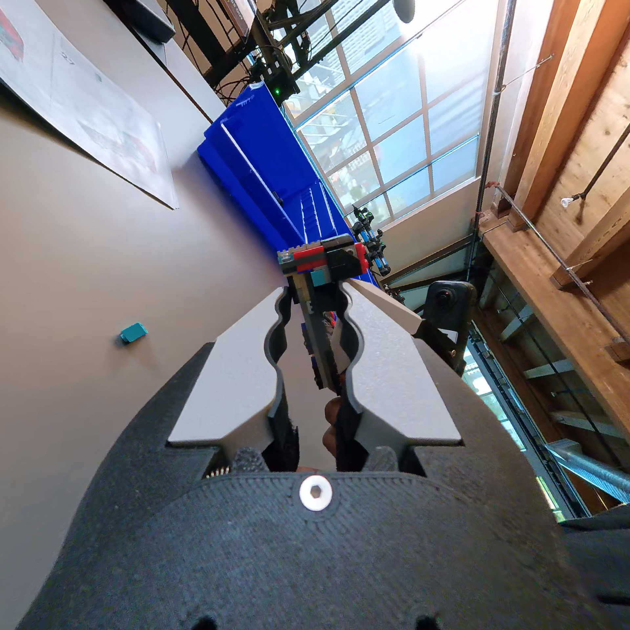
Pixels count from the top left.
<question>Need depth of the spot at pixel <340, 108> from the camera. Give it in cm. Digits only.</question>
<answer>274.3</answer>
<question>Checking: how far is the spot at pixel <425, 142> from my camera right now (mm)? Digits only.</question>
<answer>3377</answer>
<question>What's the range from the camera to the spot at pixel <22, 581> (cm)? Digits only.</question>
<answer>8.8</answer>
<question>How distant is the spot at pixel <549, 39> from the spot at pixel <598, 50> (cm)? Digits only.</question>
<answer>45.9</answer>
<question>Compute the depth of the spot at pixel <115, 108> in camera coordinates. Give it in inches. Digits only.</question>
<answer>9.5</answer>
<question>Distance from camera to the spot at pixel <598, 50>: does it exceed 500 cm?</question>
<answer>no</answer>
